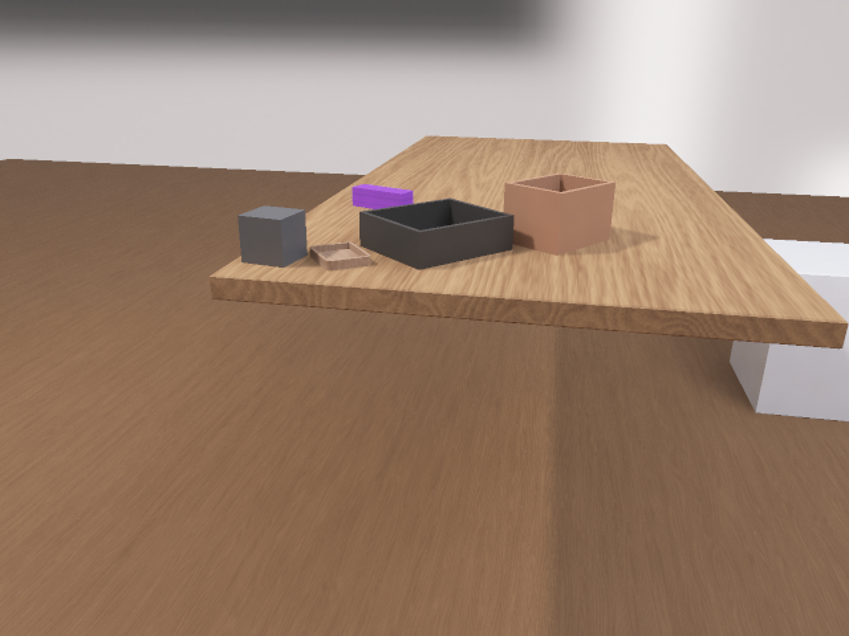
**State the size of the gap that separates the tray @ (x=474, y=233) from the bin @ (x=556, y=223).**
1.8cm.

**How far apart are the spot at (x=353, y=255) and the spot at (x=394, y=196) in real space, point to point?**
25.6cm.

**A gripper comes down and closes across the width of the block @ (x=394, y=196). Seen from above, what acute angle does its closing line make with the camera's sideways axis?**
57 degrees.

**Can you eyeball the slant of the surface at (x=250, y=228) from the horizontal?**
90 degrees.

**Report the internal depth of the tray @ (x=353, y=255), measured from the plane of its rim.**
0.8cm.

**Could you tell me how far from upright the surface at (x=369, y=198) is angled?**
0 degrees.

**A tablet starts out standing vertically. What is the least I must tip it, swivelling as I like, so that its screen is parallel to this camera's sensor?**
21 degrees.

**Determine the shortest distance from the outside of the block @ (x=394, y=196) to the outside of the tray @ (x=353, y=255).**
22.2cm.

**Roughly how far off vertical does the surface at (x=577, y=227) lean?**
0 degrees.

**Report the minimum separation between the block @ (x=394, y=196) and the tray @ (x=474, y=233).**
12.1cm.

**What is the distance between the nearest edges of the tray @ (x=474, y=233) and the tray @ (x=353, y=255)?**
2.2cm.

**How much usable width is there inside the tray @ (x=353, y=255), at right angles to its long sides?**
4.9cm.

